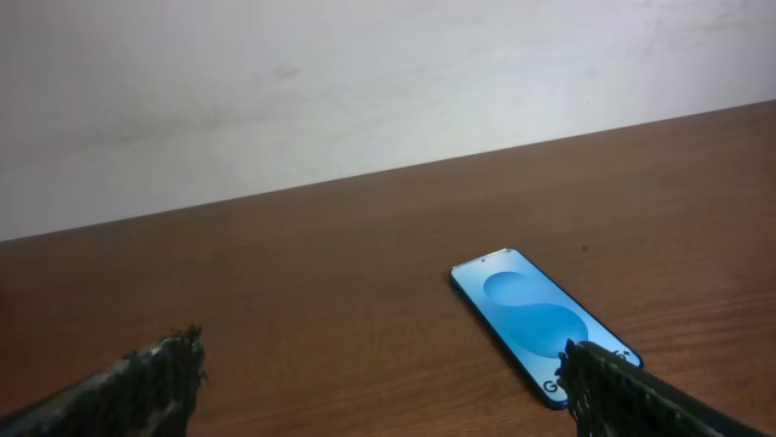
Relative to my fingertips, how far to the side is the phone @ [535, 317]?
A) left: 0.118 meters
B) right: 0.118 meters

B

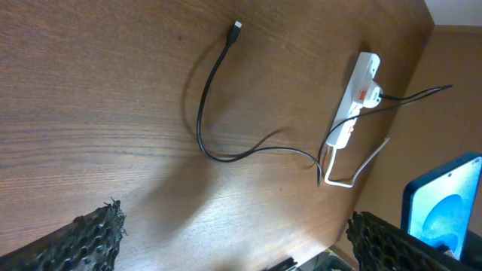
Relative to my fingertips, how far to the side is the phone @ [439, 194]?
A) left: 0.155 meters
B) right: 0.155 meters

B

